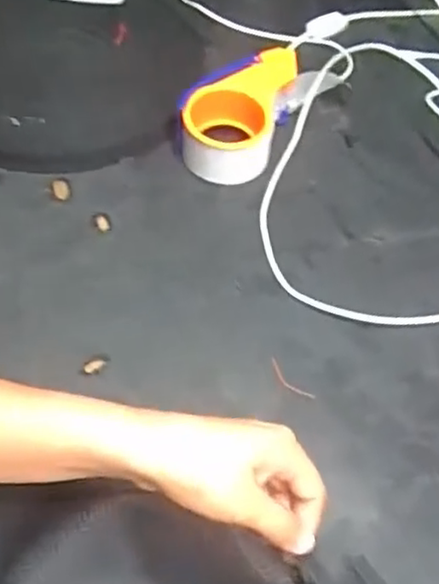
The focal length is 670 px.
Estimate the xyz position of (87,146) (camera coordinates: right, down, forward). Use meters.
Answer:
(-0.119, -0.133, 0.616)

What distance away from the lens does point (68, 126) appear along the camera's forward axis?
2.048 ft

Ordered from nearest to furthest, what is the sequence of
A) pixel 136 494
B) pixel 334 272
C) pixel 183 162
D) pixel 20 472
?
pixel 20 472 → pixel 136 494 → pixel 334 272 → pixel 183 162

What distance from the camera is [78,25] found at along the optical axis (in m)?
0.727

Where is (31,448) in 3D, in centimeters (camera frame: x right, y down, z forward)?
(-9.4, 7.9, 34.3)

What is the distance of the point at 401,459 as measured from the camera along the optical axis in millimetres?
458

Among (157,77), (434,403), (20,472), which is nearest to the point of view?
(20,472)

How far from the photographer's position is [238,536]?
0.388 meters

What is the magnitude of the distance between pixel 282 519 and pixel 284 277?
23.6 cm

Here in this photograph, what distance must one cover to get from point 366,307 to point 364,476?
147mm

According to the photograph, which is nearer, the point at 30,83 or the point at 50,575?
the point at 50,575

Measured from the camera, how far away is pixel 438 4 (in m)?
0.818

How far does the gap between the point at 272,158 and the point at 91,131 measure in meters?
0.169

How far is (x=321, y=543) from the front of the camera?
0.393 meters

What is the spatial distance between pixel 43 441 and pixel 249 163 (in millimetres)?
349

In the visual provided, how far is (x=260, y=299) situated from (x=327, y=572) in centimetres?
21.9

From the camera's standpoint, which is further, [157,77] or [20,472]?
[157,77]

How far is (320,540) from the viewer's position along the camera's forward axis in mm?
394

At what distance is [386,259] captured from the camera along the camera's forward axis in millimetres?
578

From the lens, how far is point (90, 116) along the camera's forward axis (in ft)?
2.061

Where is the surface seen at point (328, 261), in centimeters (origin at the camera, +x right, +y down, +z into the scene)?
(9.4, -2.6, 57.2)

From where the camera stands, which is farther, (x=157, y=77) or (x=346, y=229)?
(x=157, y=77)

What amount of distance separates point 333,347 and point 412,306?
8.0 cm
